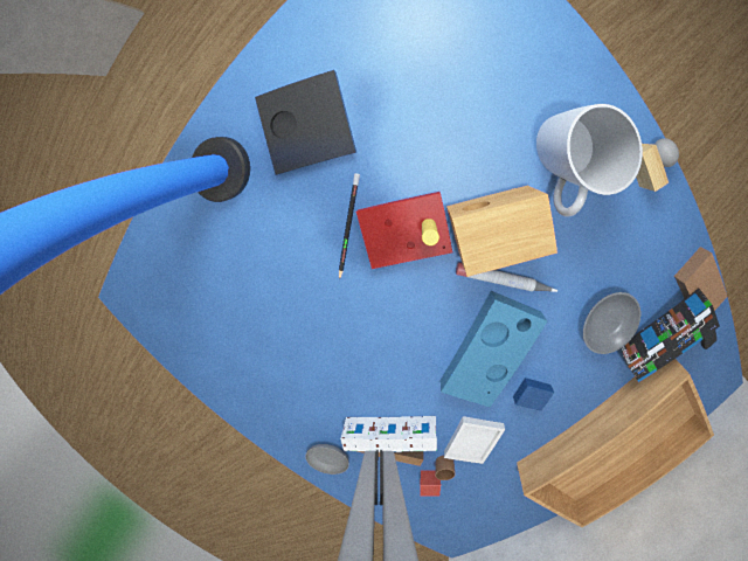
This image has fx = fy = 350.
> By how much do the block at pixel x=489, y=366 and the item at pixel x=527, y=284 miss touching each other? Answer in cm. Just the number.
1.5
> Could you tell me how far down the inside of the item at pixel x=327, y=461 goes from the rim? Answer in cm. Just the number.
1.6
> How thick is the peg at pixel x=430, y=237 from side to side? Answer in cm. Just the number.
1.8
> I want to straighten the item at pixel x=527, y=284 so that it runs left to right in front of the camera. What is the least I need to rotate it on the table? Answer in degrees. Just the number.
10
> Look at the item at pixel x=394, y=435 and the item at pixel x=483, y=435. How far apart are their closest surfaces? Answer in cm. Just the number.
3.6
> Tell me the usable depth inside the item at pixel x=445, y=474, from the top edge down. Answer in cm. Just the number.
3.3
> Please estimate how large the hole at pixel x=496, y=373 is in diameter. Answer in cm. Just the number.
3.3
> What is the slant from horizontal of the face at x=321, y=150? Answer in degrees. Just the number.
0
